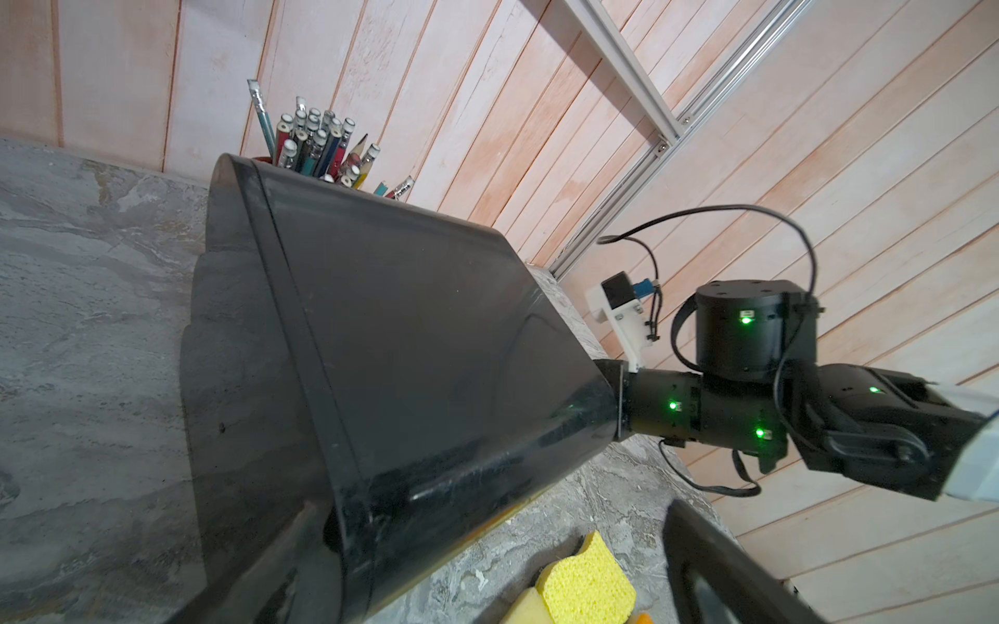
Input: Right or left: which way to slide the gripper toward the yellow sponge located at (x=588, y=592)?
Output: The answer is right.
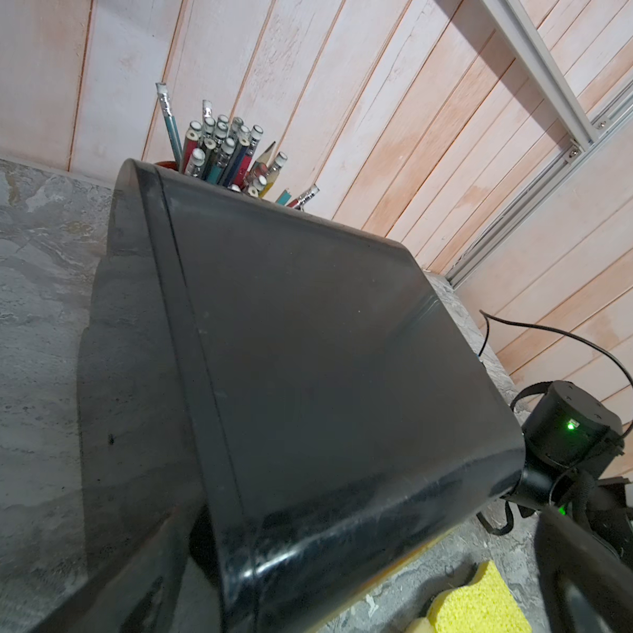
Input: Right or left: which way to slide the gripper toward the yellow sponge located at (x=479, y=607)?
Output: The answer is right.
